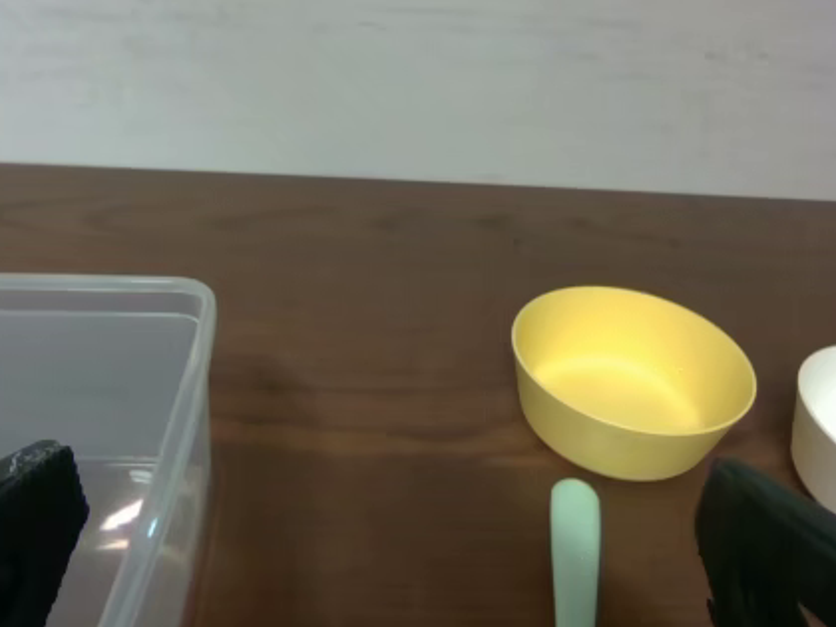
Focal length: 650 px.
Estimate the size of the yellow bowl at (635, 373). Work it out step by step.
Physical size ≈ 11.3 cm
Edge pixels: (518, 383), (755, 383)
Size in pixels = 755 - 518 = 237 px
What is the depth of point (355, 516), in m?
0.294
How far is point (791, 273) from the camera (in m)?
0.495
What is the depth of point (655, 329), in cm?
37.2
